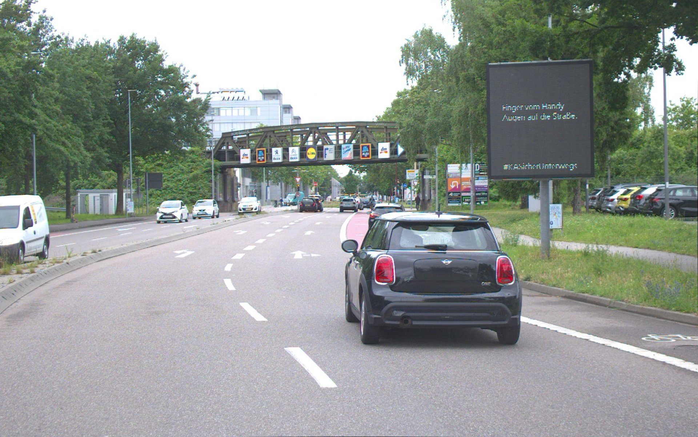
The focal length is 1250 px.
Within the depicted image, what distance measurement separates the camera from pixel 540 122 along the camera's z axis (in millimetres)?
28928

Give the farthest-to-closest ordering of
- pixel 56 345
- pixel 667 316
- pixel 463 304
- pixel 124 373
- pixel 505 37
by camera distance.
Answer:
pixel 505 37 > pixel 667 316 > pixel 56 345 > pixel 463 304 > pixel 124 373

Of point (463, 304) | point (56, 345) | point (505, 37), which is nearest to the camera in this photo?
point (463, 304)

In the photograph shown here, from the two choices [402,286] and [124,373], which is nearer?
[124,373]

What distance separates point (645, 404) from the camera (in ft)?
31.5

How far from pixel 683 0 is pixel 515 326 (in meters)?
13.3

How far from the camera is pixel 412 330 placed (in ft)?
40.1

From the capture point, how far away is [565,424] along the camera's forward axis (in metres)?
8.73

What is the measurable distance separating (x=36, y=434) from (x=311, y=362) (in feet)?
13.5

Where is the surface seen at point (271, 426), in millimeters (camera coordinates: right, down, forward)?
(-516, 1441, 8501)

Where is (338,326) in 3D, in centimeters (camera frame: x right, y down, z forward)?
(-10, 139, 1548)

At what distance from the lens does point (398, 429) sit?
8.44 m

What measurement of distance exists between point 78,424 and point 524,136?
21652 mm

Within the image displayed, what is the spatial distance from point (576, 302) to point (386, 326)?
8039mm

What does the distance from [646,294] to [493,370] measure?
7.46 meters

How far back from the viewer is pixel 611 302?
19.0 metres

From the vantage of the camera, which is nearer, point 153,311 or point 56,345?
point 56,345

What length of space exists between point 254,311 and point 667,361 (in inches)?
275

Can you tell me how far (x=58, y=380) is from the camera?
10740 mm

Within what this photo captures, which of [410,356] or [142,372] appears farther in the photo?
[410,356]

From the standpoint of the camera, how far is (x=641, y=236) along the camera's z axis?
3933 centimetres

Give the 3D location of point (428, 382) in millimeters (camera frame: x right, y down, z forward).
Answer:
(705, 1440, 10748)

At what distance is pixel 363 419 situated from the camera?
8797 mm
